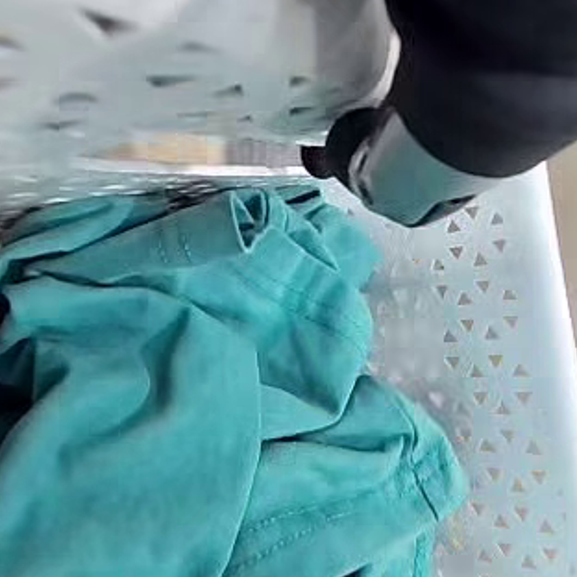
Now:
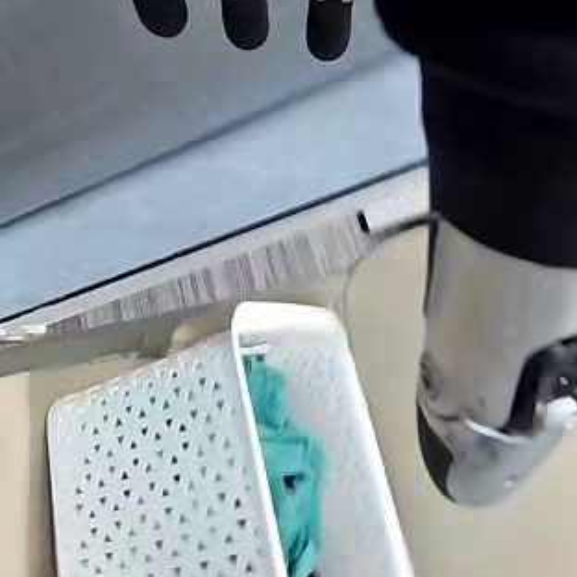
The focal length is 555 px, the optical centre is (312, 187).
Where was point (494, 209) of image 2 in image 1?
on the gripper
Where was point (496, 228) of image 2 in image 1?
on the gripper
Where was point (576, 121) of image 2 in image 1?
on the gripper
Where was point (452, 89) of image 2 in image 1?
on the gripper
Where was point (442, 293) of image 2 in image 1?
on the gripper
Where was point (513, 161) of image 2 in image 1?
on the gripper
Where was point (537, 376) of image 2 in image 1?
on the gripper
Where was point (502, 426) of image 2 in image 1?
on the gripper
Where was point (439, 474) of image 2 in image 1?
on the gripper
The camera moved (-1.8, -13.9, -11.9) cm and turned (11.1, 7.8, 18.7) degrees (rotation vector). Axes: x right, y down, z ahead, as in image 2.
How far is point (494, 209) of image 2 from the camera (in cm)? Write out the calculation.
Match in image 1: it moves with the camera, so can't triangulate
Depth by eye ≈ 6.0 cm
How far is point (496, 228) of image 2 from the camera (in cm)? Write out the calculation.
Match in image 1: it moves with the camera, so can't triangulate
Depth by eye ≈ 6.2 cm
